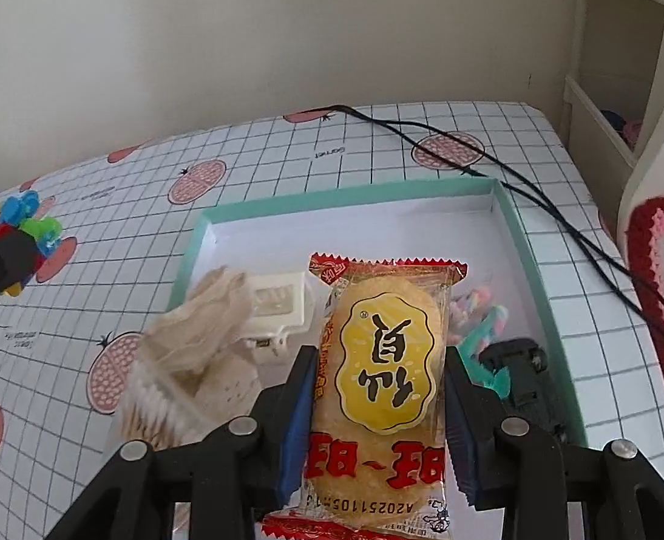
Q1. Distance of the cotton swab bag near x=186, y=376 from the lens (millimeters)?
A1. Roughly 158 mm from the viewpoint.

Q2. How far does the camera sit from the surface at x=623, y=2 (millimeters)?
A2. Estimated at 265 mm.

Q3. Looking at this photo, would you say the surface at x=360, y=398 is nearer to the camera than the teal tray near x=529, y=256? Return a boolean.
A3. true

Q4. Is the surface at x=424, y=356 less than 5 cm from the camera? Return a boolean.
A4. false

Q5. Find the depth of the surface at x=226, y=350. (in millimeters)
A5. Depth: 173 mm.

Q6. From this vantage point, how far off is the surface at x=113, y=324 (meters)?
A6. 0.274 m from the camera.

